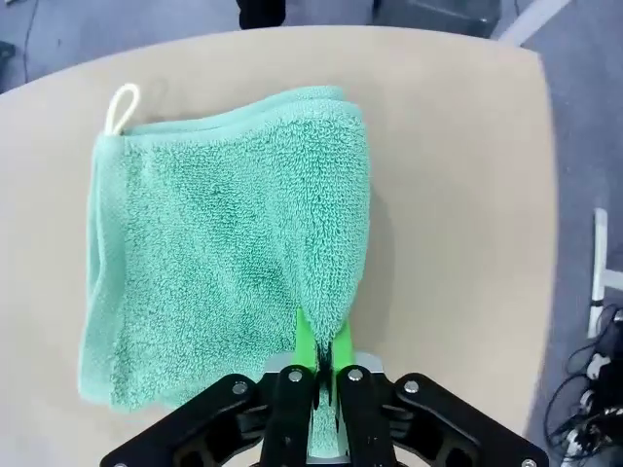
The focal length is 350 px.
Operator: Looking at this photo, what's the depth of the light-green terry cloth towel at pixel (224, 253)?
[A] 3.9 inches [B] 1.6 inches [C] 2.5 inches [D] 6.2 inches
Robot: [D] 6.2 inches
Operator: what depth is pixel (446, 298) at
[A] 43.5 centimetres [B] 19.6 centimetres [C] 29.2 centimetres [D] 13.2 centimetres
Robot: [B] 19.6 centimetres
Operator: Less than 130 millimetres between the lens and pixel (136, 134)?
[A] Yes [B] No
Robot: [B] No
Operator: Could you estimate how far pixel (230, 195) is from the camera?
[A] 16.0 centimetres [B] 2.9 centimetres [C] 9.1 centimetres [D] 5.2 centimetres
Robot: [A] 16.0 centimetres
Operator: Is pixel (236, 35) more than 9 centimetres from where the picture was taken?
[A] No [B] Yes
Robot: [B] Yes
